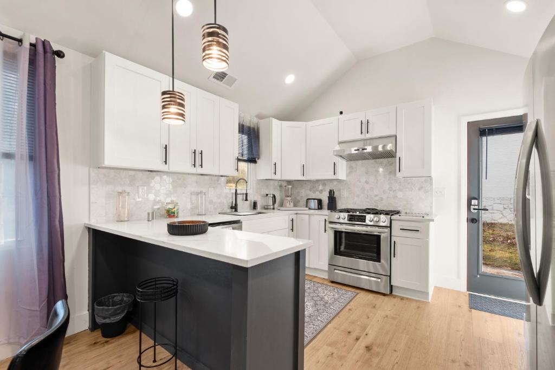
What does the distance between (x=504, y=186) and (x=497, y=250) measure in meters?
0.77

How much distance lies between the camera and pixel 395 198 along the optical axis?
384cm

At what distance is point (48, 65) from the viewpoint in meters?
2.11

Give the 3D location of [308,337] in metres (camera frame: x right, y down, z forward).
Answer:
(0.27, 1.33, 2.31)

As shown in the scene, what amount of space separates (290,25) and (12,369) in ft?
11.6

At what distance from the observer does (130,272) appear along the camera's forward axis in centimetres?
250

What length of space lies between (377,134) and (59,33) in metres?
3.56

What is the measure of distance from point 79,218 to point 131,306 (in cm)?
93

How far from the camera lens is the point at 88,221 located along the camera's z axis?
243cm

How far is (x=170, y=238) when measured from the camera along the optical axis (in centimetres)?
165

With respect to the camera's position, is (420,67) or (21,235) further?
(420,67)

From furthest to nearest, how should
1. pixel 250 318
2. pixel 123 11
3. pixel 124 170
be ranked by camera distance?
pixel 124 170
pixel 123 11
pixel 250 318

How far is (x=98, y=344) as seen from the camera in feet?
7.23

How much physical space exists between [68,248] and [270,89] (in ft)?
10.3

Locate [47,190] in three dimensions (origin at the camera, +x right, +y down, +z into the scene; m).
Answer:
(-1.80, 0.05, 2.08)

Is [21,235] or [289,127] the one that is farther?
[289,127]

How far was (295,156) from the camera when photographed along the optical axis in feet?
14.3

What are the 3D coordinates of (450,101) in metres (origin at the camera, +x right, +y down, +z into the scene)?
(2.29, -1.10, 3.50)

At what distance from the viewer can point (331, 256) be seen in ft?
12.2

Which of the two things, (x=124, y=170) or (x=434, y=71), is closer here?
(x=124, y=170)

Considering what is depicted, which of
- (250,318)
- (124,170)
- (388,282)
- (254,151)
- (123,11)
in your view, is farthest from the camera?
(254,151)

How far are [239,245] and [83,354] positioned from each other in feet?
5.64

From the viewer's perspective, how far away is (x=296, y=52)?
11.8 ft
